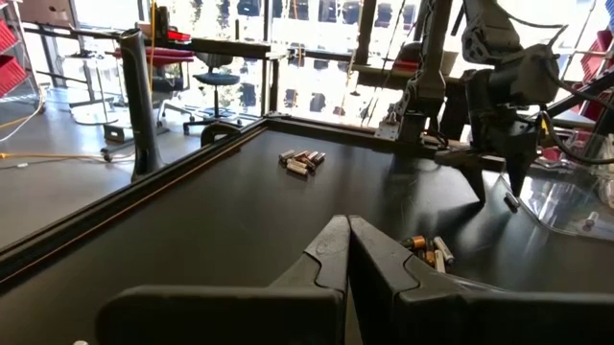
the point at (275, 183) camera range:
0.52 metres
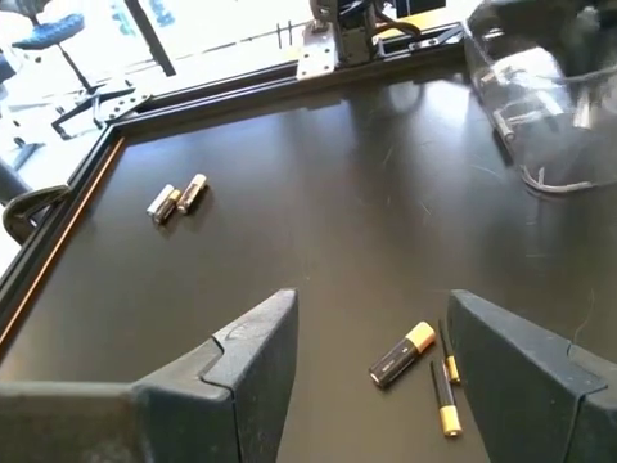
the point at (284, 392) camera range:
0.09 metres
